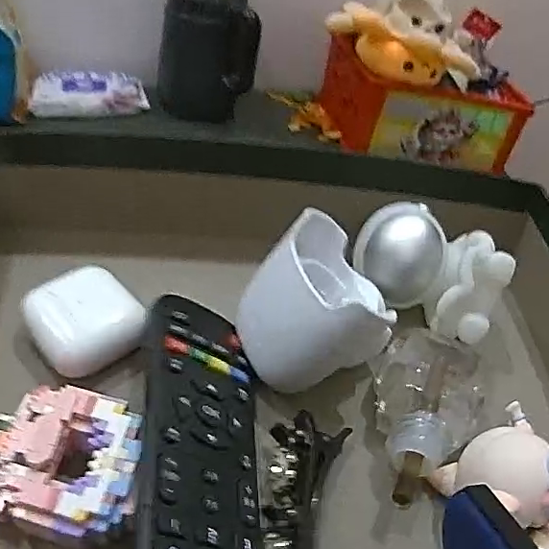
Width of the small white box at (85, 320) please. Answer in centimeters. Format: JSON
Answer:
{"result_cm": 4.2}
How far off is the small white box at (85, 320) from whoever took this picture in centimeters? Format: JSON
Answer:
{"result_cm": 21.8}
